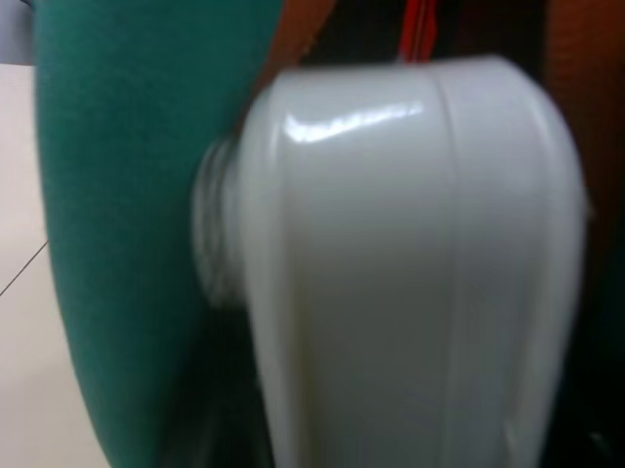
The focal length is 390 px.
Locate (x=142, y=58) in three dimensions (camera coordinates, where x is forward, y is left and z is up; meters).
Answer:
(0.053, 0.023, 0.024)

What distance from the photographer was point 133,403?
6.5cm

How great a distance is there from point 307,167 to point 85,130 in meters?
0.03

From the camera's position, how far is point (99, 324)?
0.06 m

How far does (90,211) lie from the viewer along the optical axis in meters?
0.06

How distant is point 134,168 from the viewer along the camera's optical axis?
0.183ft

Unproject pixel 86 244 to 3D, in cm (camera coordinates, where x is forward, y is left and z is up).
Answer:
(5.8, 3.4, -0.1)

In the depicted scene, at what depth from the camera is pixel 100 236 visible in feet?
0.19

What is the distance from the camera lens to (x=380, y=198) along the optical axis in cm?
5.4

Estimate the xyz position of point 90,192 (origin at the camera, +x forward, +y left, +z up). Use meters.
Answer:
(0.056, 0.032, 0.006)

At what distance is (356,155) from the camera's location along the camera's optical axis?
5.6 cm

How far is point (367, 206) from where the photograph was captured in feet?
0.18

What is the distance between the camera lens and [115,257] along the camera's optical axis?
5.8 cm
